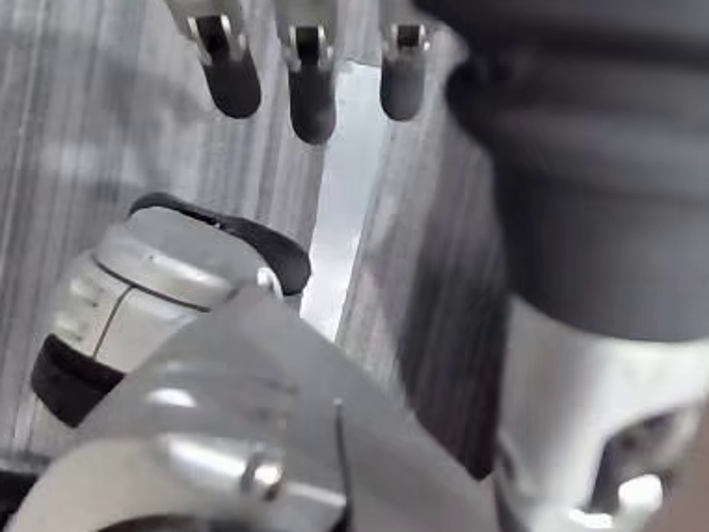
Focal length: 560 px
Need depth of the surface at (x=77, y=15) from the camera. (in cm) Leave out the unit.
53.4
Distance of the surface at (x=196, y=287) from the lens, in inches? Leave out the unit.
9.7
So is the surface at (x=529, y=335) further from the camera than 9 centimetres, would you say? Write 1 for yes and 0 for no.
0
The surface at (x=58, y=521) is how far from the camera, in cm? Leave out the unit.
9.7
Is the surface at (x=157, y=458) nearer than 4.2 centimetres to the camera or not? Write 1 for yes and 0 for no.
0
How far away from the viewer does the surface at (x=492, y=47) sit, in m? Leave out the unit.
0.054
